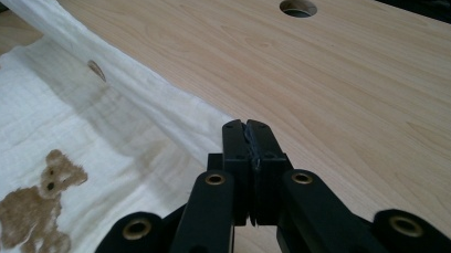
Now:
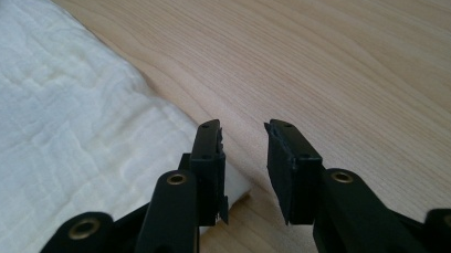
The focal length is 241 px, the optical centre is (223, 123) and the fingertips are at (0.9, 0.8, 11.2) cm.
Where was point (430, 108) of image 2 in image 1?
[340, 166]
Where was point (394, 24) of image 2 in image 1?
[318, 97]
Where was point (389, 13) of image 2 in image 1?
[316, 87]
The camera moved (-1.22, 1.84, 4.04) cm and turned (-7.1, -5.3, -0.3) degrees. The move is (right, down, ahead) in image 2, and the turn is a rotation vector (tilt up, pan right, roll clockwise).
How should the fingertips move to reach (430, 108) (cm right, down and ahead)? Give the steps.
Match in image 1: (340, 166)
Lens distortion: small
With the camera's turn undone = (340, 166) rotated by (7.1, 5.3, 0.3) degrees = (367, 138)
Parallax in x = 367 − 430 = -63 px
Pixels from centre = 367 − 223 = 144 px
Depth = (focal length × move right − pixels from centre × move ahead) ÷ parallax = (241 × (-1.22) − 144 × 4.04) ÷ (-63) = (-294.02 − 581.76) ÷ (-63) = -875.78 ÷ (-63) = 13.9 cm
Right of the camera ≈ 12.1 cm
Down from the camera ≈ -0.9 cm
Offset = (right, down, depth) − fingertips = (12.1, -0.9, 13.9) − (0.9, 0.8, 11.2) = (11.2, -1.7, 2.7) cm
Between the fingers? no
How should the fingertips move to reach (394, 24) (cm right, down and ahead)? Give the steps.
Match in image 1: (318, 97)
Lens distortion: small
With the camera's turn undone = (318, 97) rotated by (7.1, 5.3, 0.3) degrees = (348, 65)
Parallax in x = 348 − 394 = -46 px
Pixels from centre = 348 − 223 = 125 px
Depth = (focal length × move right − pixels from centre × move ahead) ÷ parallax = (241 × (-1.22) − 125 × 4.04) ÷ (-46) = (-294.02 − 505) ÷ (-46) = -799.02 ÷ (-46) = 17.4 cm
Right of the camera ≈ 12.5 cm
Down from the camera ≈ -7.2 cm
Offset = (right, down, depth) − fingertips = (12.5, -7.2, 17.4) − (0.9, 0.8, 11.2) = (11.6, -8.0, 6.2) cm
Between the fingers? no
